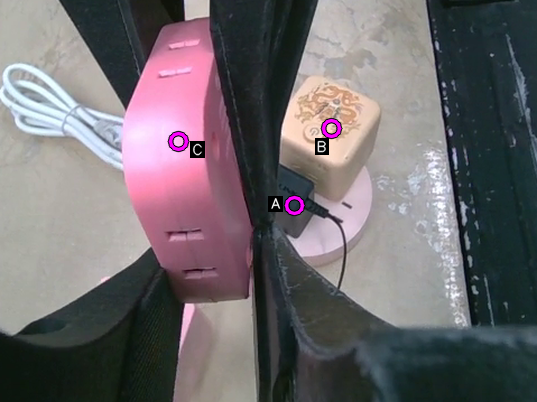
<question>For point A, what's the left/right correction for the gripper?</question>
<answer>3.5 cm to the right.</answer>
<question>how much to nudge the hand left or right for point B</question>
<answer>5.9 cm to the right.</answer>
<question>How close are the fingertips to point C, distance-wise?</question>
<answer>6.5 cm.</answer>
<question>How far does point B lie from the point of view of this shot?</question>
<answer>30.7 cm.</answer>
